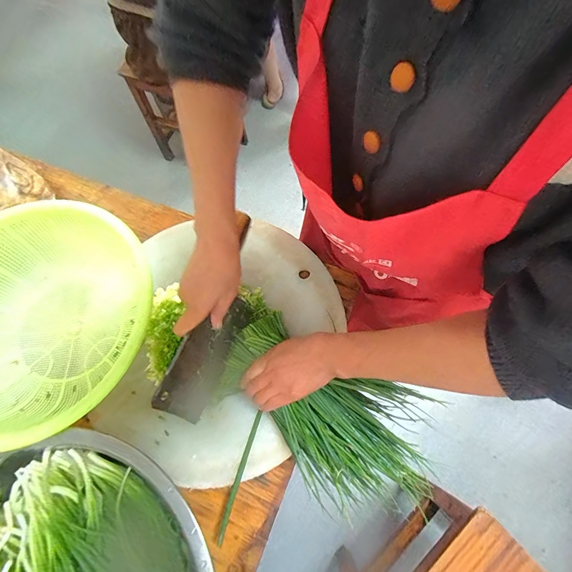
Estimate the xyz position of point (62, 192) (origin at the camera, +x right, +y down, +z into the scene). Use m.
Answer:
(-0.448, -0.187, 0.633)

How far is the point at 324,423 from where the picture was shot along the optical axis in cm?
39.5

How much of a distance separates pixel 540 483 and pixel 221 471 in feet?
4.067

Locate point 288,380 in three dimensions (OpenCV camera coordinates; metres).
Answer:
(0.004, 0.116, 0.386)

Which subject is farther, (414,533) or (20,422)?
(414,533)

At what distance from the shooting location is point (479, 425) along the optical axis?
1.095m

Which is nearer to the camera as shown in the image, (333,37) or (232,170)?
(333,37)

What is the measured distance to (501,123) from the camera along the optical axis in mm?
148

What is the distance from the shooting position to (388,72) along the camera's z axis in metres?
0.171

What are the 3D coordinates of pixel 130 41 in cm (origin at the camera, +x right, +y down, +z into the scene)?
(-53.3, -83.7, 108.3)

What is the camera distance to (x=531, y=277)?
19.9cm

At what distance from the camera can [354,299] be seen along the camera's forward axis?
0.516 m

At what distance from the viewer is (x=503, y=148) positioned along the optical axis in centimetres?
15.1

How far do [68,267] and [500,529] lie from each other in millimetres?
984

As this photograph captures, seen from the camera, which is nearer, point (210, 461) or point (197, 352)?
point (197, 352)

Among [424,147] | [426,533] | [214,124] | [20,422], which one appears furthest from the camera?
[426,533]

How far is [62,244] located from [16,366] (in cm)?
19.7

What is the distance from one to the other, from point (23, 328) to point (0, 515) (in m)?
0.251

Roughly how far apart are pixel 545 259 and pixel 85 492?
1.627 ft

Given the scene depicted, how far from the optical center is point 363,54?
0.173 metres

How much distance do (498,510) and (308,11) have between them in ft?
4.797

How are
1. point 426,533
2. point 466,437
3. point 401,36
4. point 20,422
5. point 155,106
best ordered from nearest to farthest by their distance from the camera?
point 401,36 → point 20,422 → point 426,533 → point 466,437 → point 155,106

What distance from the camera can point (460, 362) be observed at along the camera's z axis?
25.8cm
